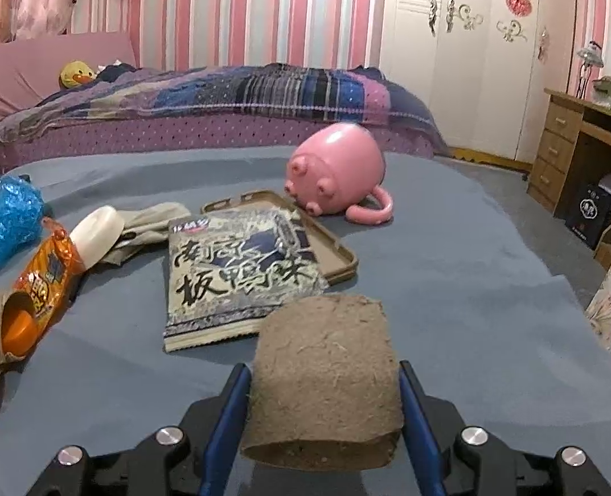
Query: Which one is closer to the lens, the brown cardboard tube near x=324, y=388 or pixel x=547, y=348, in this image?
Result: The brown cardboard tube near x=324, y=388.
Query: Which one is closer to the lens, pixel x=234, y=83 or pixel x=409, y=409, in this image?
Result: Pixel x=409, y=409.
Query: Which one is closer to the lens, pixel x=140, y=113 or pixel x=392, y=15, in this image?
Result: Pixel x=140, y=113.
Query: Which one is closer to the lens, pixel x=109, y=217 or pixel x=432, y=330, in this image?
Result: Pixel x=432, y=330.
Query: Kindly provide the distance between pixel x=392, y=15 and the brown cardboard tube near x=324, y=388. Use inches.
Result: 102.2 inches.
